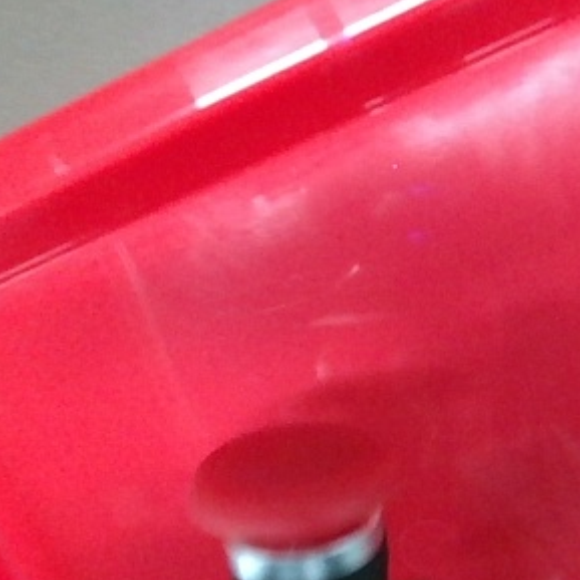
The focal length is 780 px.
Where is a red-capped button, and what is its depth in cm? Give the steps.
Position in the image: (290, 484)
Opposite edges: (195, 486), (386, 486)
Size in pixels = 386 − 195 = 191 px
Physical size ≈ 3.4 cm
Distance = focal length × physical size ÷ size in pixels = 780 × 3.4 ÷ 191 = 13.9 cm
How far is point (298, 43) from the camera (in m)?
0.150
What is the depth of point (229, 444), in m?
0.199
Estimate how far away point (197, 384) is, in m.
0.202
